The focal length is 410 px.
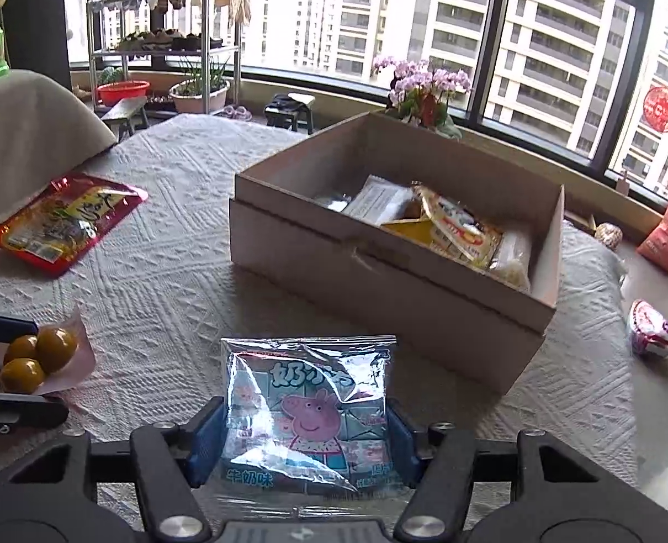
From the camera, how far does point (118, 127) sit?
1.510 meters

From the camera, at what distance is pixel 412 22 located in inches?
71.11

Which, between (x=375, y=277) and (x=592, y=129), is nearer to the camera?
(x=375, y=277)

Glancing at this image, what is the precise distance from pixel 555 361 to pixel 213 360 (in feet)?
0.729

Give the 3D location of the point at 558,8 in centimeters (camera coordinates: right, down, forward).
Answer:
(107.6, -125.9, 143.3)

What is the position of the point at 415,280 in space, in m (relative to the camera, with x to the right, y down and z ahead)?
(0.042, 0.004, 0.212)

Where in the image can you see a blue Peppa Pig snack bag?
(308, 411)

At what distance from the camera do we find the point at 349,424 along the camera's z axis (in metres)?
0.121

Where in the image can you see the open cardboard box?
(386,278)

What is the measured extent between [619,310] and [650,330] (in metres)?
1.079

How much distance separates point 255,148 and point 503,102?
1.827 m

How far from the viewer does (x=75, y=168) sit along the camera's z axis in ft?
1.218

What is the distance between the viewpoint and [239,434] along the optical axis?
0.392 ft

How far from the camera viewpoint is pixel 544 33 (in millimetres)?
1545

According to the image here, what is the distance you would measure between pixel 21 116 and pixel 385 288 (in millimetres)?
366

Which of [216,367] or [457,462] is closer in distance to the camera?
[457,462]

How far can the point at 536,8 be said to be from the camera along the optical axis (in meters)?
1.480

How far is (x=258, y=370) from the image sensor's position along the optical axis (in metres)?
0.130

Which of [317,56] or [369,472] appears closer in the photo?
[369,472]
